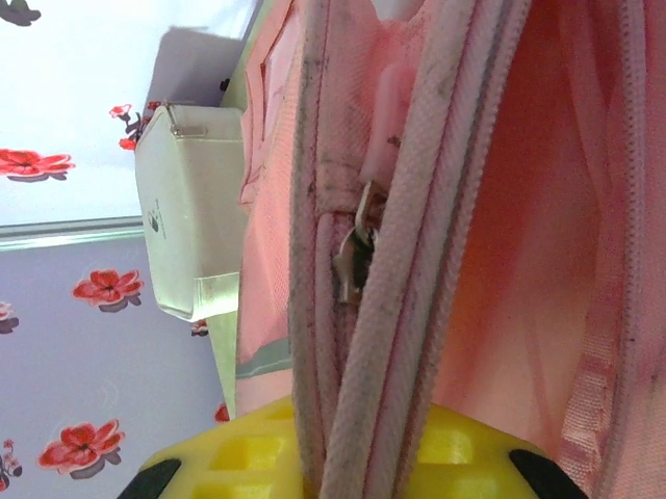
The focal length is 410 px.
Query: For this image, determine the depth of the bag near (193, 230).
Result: The bag near (193, 230) sits about 43.9 centimeters away.
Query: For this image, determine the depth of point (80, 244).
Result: Point (80, 244) sits about 76.8 centimeters away.
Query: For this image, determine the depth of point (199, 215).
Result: Point (199, 215) sits about 44.2 centimeters away.
